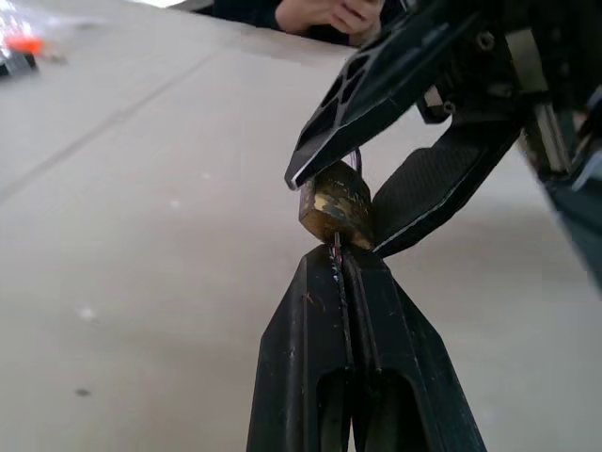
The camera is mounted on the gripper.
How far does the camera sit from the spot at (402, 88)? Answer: around 9.6cm
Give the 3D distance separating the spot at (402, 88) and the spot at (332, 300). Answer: around 6.0cm
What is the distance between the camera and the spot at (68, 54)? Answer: around 38.9cm
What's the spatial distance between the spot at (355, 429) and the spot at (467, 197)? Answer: around 8.2cm
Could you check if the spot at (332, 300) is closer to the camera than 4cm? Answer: no
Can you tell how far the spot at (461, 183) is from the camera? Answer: around 11.3cm
